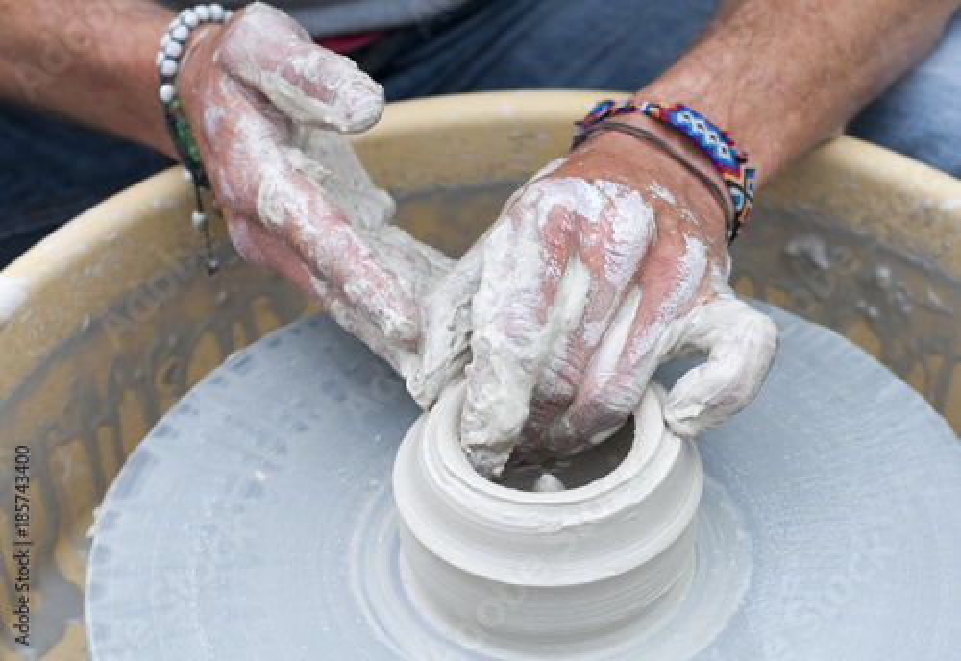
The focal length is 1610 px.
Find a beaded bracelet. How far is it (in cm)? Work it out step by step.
Position in the image: (702, 139)
Edges: (606, 100), (752, 187)
Span in pixels = sqrt((752 - 606)**2 + (187 - 100)**2) = 170 px
Actual span ~ 6.5 cm
Distance from the camera = focal length * actual span / span in pixels = 1610 * 6.5 / 170 = 61.6 cm
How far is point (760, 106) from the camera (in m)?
0.667
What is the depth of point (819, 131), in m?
0.687
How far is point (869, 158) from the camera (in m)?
0.686
